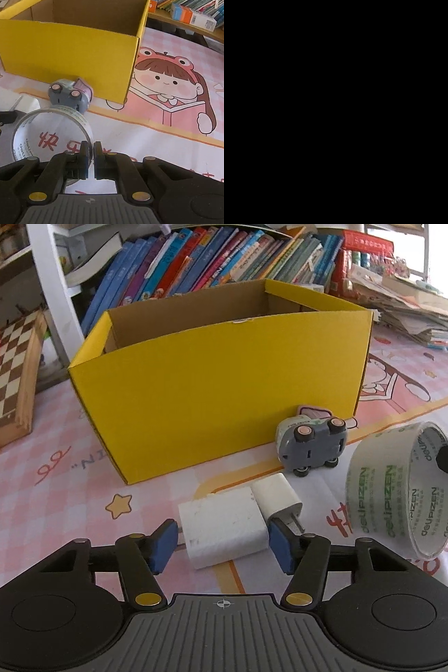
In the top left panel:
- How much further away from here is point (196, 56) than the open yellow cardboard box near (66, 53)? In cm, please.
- It's 18.3 cm deeper.
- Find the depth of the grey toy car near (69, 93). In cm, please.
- It's about 22.6 cm away.
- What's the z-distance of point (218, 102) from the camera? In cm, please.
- About 31.1 cm from the camera.
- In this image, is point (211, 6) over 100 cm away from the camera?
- nope
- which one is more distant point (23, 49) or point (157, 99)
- Point (157, 99).
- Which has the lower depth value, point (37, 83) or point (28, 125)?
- Point (28, 125) is closest.
